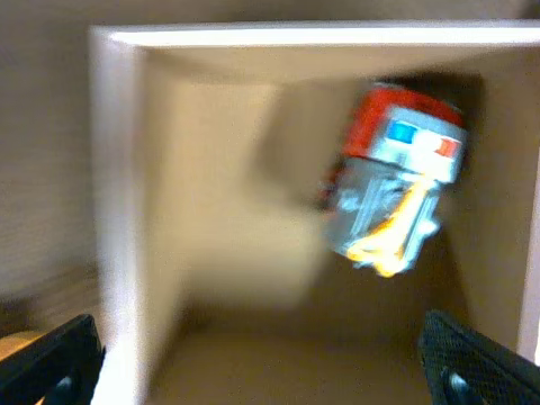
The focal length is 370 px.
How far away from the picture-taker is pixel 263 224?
0.265m

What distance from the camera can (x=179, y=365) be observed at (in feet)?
0.770

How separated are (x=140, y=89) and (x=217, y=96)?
69mm

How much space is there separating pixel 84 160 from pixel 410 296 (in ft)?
0.851

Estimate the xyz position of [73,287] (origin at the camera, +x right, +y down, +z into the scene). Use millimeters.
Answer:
(-155, 67, 285)

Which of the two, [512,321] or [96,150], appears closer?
[512,321]

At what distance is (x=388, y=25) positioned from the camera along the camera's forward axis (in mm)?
244

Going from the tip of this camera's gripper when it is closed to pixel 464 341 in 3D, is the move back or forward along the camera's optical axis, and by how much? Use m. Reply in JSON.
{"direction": "back", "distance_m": 0.019}

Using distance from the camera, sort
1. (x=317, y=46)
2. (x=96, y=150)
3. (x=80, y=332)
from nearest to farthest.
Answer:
(x=80, y=332), (x=317, y=46), (x=96, y=150)

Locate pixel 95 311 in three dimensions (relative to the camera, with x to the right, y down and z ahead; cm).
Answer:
(-13.8, 8.6, 28.5)

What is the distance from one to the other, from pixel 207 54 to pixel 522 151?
156mm

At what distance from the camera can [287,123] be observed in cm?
25.6

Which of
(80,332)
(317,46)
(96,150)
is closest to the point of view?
(80,332)

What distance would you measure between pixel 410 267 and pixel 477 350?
0.196 meters

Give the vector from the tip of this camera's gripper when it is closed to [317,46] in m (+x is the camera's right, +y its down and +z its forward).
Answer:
(0.024, -0.104, 0.070)

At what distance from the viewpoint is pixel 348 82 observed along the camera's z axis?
0.247 m

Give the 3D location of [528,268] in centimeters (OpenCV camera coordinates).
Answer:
(11.4, 2.9, 16.1)

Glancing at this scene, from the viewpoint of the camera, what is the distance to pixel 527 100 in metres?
0.165

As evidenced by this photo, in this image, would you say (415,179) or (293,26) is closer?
(415,179)

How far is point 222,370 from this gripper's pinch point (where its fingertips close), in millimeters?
159

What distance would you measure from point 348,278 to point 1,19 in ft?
1.046

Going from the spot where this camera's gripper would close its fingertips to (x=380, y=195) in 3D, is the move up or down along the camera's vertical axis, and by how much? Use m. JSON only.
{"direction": "up", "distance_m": 0.038}

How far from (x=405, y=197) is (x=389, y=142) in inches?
1.10

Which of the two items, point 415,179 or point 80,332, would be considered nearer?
point 80,332

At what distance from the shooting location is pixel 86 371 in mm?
86

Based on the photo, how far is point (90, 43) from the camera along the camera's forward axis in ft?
0.860

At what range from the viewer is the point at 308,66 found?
8.01 inches
